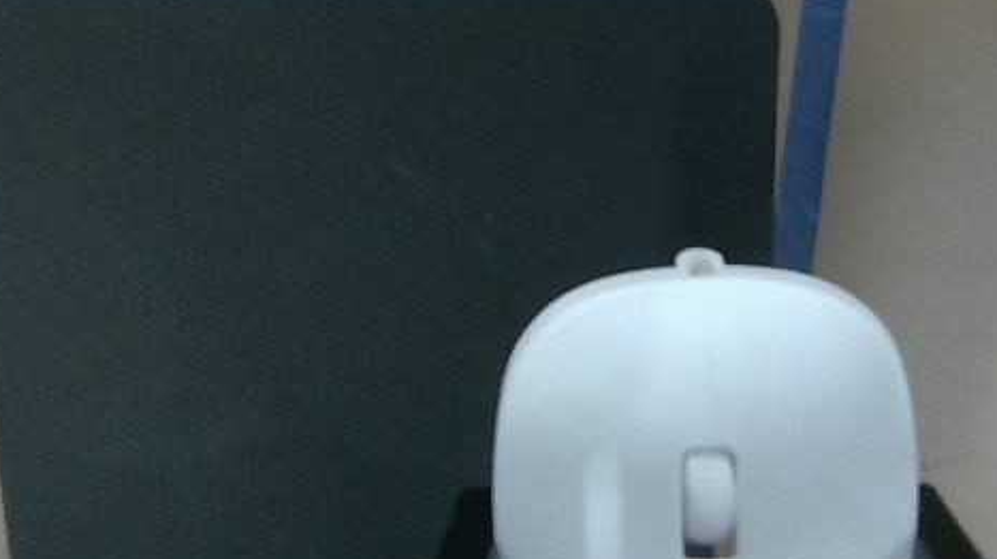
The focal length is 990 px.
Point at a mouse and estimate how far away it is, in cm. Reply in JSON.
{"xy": [709, 472], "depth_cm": 12.7}
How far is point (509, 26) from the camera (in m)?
0.20
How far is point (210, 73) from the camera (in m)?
0.20
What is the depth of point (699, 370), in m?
0.13
